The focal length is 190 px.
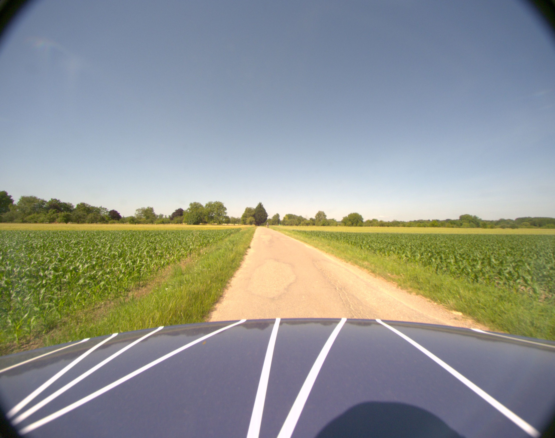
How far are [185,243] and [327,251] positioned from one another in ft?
28.2

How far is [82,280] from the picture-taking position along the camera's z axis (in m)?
5.14

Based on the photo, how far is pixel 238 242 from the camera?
12601 millimetres

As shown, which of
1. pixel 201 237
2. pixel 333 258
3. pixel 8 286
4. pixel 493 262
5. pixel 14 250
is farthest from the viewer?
pixel 201 237

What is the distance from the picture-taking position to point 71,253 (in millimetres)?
8803

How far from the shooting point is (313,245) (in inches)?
478

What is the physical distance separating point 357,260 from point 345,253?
140 centimetres

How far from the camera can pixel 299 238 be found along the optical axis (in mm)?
16821

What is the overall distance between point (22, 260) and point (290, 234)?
708 inches

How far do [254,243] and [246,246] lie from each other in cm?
230

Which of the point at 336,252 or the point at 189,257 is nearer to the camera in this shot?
the point at 189,257

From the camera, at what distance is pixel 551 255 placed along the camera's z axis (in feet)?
35.4

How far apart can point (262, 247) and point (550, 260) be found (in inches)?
578

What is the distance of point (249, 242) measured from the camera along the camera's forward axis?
13.2m

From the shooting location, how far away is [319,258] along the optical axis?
8.65m

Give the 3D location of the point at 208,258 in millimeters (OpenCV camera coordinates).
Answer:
(-2713, 1438, 7541)

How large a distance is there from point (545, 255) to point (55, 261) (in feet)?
77.5

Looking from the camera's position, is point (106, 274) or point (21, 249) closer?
point (106, 274)

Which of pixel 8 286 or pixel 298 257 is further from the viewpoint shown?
pixel 298 257

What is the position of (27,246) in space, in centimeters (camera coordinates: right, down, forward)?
(-1380, 142, 1073)

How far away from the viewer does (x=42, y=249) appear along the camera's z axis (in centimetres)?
1079

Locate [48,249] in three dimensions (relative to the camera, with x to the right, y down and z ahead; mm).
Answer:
(-12972, 1619, 11006)

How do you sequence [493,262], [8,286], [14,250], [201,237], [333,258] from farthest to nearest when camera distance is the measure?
1. [201,237]
2. [14,250]
3. [493,262]
4. [333,258]
5. [8,286]
